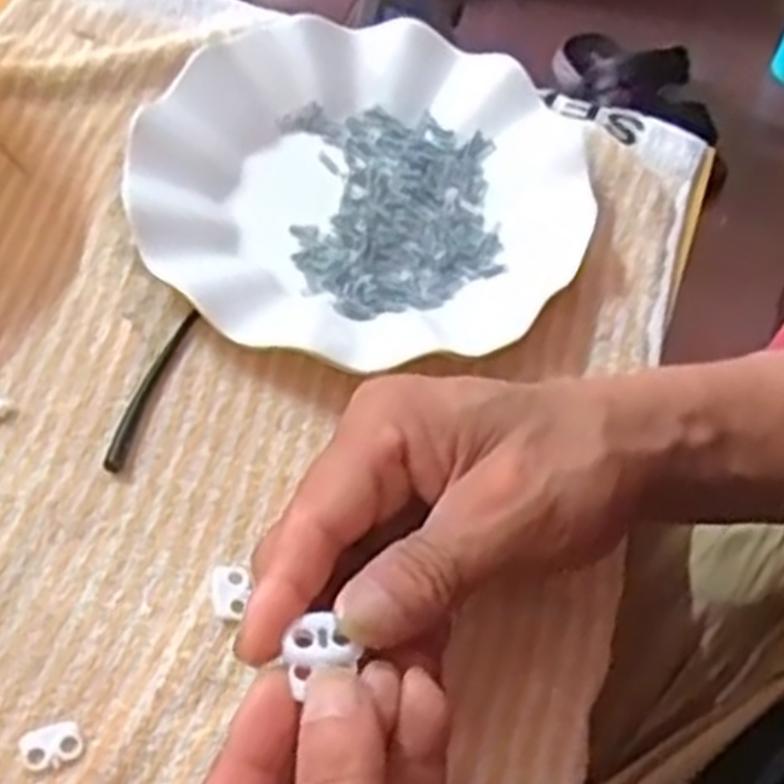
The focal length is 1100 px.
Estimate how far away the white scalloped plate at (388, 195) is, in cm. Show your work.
Edges: (120, 195), (594, 195)
Real size ≈ 19.3 cm
Size in pixels = 594 − 120 = 474 px
Depth = focal length × real size / size in pixels = 1100 × 19.3 / 474 = 44.8 cm
